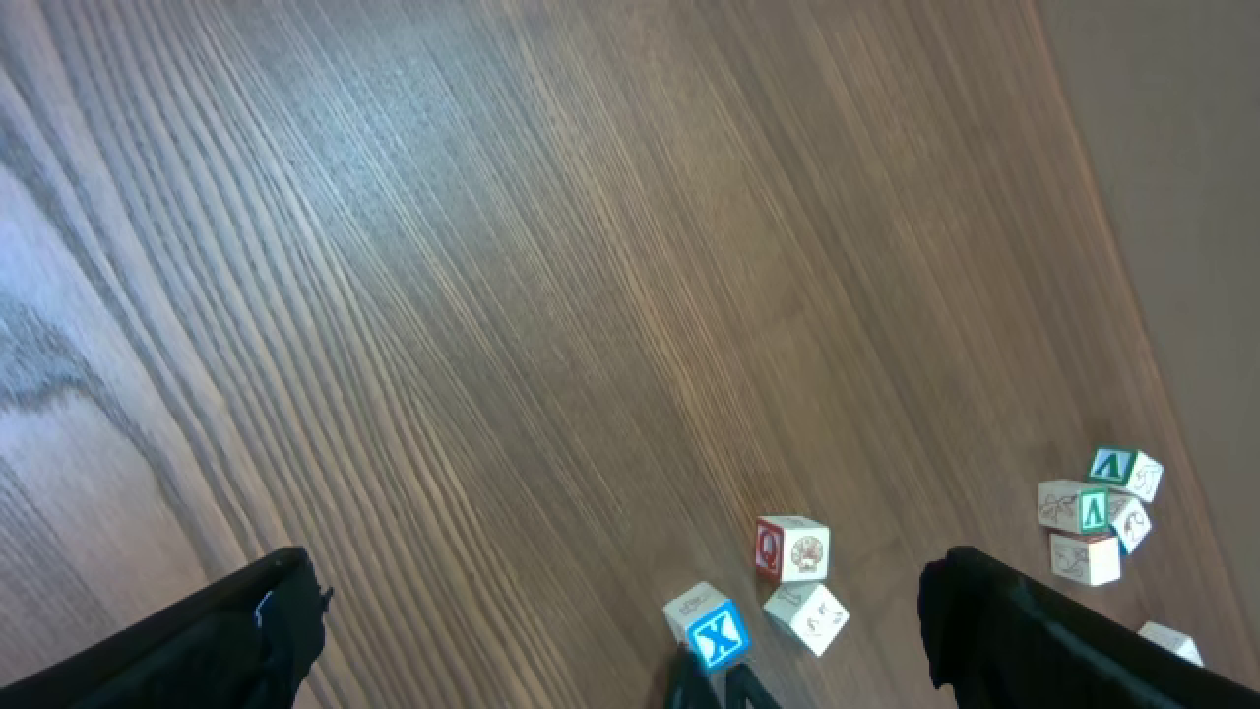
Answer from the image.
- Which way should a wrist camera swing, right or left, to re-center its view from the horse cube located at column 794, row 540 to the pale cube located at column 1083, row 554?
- right
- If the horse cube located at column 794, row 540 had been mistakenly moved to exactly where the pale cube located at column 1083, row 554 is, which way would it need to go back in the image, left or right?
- left
